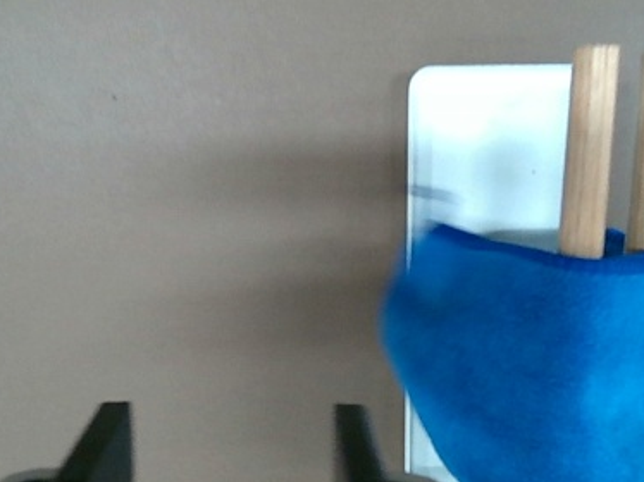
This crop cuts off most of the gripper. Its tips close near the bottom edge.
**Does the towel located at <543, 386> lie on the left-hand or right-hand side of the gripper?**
right

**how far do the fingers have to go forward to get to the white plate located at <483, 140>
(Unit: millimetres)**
roughly 204mm

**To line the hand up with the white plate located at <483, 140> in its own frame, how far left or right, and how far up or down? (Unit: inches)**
right by 4.9in and up by 3.3in

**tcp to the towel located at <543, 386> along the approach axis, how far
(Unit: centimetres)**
roughly 8.4cm

